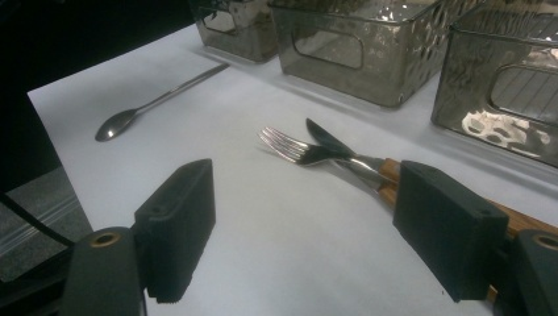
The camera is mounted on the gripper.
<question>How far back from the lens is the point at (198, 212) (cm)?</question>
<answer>8.2 cm</answer>
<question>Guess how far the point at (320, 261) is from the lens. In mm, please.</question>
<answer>167 mm</answer>
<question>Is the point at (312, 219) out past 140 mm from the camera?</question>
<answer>yep</answer>
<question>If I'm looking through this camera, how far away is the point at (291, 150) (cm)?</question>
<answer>24.0 cm</answer>
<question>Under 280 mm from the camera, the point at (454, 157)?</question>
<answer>yep</answer>
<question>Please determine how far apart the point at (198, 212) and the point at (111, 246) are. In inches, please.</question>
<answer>1.0 in</answer>
